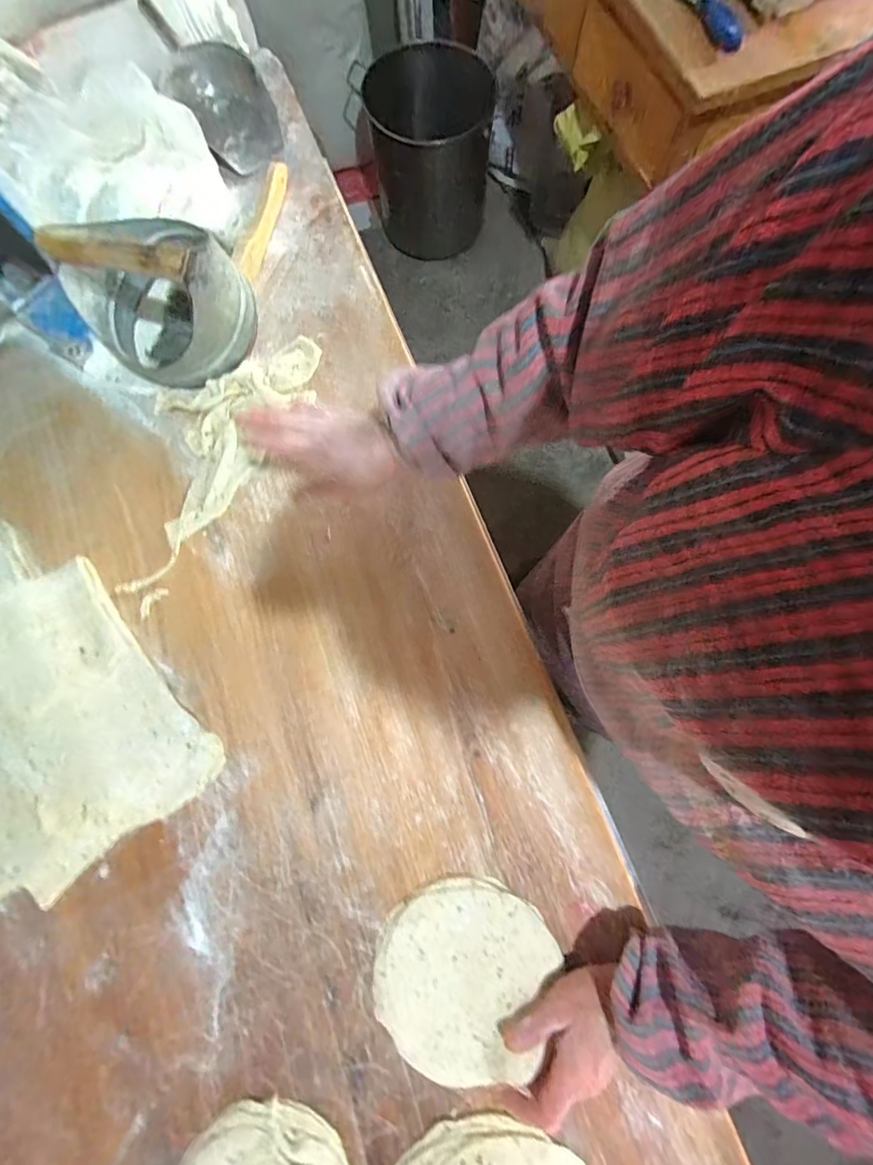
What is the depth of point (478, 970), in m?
0.41
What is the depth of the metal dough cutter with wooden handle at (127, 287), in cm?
50.6
